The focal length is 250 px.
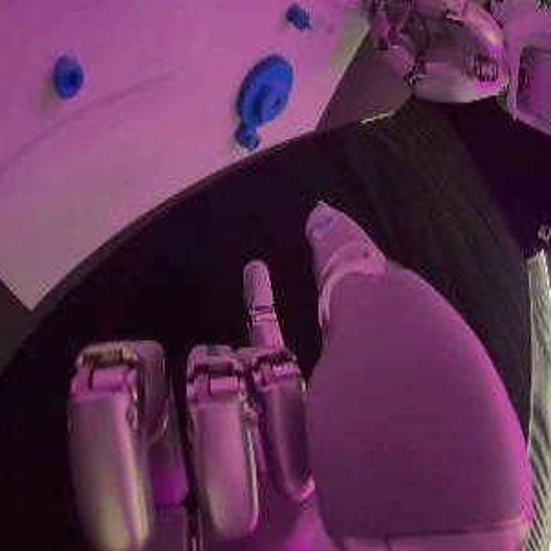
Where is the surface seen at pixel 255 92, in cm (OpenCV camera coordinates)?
(-2.2, -12.9, 20.1)

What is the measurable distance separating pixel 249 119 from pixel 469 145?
2.149m

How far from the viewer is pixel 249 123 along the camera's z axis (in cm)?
22.8

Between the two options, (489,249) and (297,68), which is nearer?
(297,68)

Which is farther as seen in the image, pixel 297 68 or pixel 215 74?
pixel 297 68

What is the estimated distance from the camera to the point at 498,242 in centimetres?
115.0

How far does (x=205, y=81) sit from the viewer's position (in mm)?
168

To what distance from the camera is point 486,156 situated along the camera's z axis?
143.7 centimetres

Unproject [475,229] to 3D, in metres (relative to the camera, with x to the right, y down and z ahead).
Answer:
(1.086, -0.248, 1.072)

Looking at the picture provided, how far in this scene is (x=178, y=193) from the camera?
240mm

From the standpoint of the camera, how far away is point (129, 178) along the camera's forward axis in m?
0.175

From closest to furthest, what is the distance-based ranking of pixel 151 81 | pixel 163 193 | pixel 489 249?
1. pixel 151 81
2. pixel 163 193
3. pixel 489 249

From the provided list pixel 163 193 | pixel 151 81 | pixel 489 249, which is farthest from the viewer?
pixel 489 249

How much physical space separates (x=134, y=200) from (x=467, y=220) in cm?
146.5

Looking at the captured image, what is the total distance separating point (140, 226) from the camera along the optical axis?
0.730ft

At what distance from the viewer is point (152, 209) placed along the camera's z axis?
22.4cm

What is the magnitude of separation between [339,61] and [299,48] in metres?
0.088

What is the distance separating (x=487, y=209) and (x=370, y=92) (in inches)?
59.35

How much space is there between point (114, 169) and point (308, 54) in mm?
197

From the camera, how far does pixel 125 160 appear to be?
16.1 cm

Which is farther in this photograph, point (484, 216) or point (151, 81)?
point (484, 216)

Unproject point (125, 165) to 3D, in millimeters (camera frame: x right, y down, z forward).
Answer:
(-112, -67, 164)
